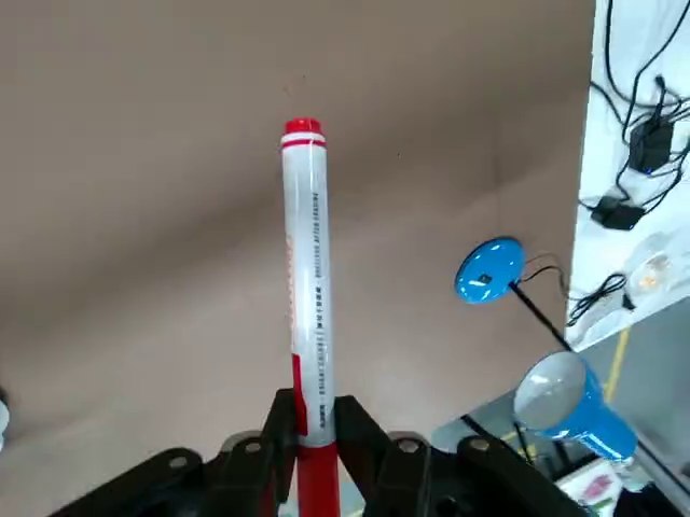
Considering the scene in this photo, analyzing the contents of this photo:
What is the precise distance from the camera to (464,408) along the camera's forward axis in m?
1.029

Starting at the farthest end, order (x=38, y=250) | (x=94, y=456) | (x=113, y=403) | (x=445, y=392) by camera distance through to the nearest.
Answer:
(x=445, y=392)
(x=94, y=456)
(x=113, y=403)
(x=38, y=250)

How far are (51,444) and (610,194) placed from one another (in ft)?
3.428

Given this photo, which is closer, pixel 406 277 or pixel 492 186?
pixel 492 186

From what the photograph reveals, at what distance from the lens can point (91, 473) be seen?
2.385ft

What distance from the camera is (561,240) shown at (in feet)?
2.571

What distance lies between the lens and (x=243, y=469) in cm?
10.0

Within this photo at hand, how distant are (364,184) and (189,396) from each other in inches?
18.07

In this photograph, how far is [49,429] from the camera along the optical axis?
0.639m

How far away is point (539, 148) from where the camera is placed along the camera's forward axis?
0.639 metres

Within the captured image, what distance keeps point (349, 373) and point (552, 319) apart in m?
0.480

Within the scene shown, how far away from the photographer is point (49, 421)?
631 mm

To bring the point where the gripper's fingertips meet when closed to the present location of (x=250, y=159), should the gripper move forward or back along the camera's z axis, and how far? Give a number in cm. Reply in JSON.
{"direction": "forward", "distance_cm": 34.8}

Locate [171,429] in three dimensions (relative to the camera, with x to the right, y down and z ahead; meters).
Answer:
(-0.307, 0.297, 0.730)

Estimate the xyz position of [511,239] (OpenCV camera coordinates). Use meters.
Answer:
(0.291, -0.037, 0.734)

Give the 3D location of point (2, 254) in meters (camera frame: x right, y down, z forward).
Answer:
(-0.391, -0.006, 0.472)

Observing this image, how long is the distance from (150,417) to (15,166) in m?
0.451

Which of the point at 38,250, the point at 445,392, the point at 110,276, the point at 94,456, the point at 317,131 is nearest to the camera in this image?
the point at 317,131

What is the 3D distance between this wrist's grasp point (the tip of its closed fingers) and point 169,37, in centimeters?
40.7

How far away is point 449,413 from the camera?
101.9 cm

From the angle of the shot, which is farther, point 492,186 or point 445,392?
point 445,392

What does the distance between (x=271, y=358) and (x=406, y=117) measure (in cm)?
44.0

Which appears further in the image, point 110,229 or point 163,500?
point 110,229

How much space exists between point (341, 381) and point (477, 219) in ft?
1.301

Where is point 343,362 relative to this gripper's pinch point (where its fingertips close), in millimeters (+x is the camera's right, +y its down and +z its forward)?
(3, 135, 622)

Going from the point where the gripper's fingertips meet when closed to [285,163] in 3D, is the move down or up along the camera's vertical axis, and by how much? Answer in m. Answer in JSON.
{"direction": "up", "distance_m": 0.088}

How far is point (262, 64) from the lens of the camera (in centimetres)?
44.8
